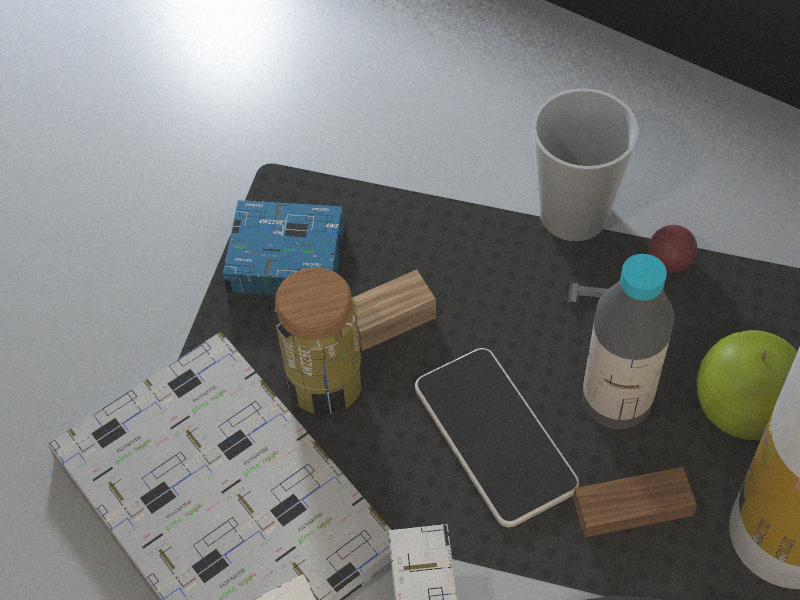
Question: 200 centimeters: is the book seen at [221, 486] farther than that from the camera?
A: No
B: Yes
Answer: A

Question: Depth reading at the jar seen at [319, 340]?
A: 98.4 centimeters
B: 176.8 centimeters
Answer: A

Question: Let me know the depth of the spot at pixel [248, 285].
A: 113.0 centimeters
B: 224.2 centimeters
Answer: A

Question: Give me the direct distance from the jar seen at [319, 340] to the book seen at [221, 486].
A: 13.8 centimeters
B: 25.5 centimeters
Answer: A

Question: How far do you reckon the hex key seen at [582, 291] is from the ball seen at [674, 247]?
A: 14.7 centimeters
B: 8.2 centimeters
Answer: B

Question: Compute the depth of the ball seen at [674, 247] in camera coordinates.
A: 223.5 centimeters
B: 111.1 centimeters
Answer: B

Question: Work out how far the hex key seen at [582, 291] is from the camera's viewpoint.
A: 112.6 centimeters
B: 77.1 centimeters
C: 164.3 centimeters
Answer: A

